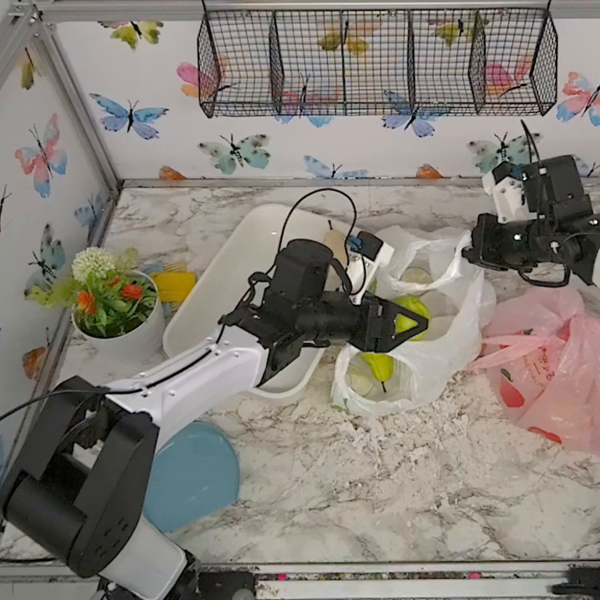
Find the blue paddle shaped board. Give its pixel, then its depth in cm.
(209, 469), 86.2 cm
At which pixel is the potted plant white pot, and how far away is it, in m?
(107, 294), 0.856 m
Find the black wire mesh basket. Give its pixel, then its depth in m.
(249, 52), 0.998 m
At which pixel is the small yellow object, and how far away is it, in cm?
(172, 286), 110.2 cm
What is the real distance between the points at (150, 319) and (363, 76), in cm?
53.5
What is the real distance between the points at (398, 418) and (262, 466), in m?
0.215
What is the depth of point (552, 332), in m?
0.851
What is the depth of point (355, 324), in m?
0.752
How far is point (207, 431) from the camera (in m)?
0.882
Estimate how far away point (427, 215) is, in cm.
119.1
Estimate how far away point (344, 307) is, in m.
0.749
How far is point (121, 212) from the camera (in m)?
1.188
